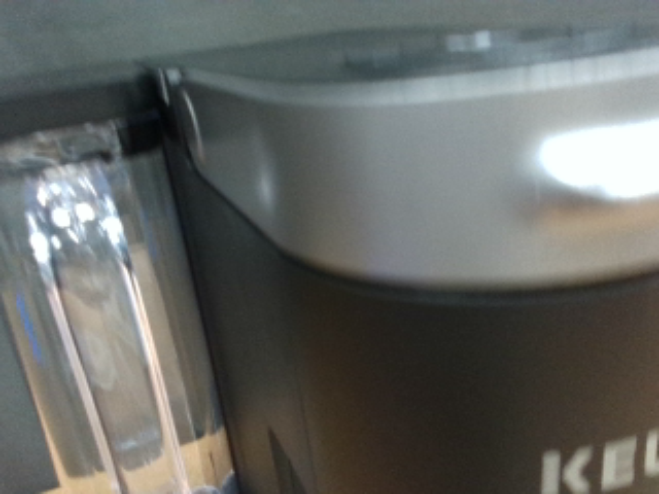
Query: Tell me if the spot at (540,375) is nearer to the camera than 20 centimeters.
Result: yes
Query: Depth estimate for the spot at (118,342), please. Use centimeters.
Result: around 21.2 centimeters
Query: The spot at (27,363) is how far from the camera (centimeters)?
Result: around 24.6 centimeters
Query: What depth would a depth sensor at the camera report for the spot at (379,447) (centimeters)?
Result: around 13.6 centimeters
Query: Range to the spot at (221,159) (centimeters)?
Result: around 17.2 centimeters
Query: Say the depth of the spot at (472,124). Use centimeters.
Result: around 10.0 centimeters
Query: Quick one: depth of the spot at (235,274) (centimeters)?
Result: around 19.3 centimeters
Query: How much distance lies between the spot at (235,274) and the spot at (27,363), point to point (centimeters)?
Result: around 10.9 centimeters
